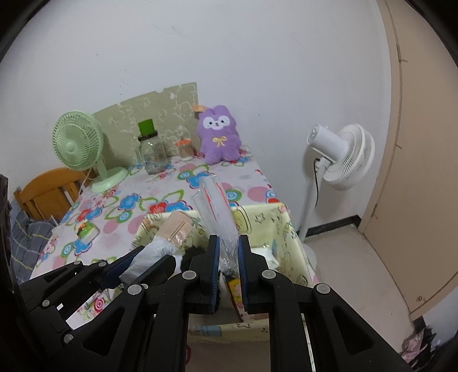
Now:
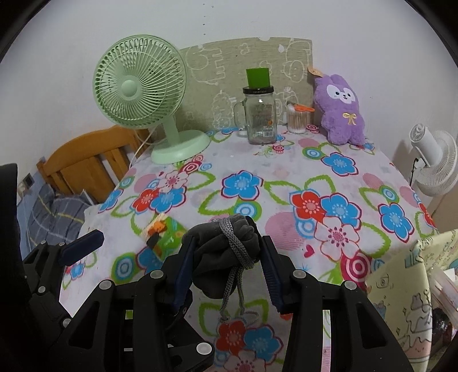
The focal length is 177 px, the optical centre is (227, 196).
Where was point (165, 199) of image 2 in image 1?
[92, 213]
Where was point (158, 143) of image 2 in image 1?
[96, 178]
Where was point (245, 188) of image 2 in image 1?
[130, 203]
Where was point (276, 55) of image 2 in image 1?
[168, 102]
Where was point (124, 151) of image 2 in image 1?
[78, 184]
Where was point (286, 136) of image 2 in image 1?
[175, 164]
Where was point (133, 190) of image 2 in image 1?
[78, 210]
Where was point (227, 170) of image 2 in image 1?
[126, 194]
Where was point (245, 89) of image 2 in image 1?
[138, 138]
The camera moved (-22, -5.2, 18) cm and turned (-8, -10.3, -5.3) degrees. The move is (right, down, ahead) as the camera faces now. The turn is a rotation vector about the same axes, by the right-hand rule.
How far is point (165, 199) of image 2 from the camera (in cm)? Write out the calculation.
Match in image 1: (92, 213)
Lens distortion: too large to triangulate
Depth: about 31.9 cm
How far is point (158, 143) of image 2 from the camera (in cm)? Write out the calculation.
Match in image 1: (96, 178)
Lens distortion: too large to triangulate
Depth: about 48.3 cm
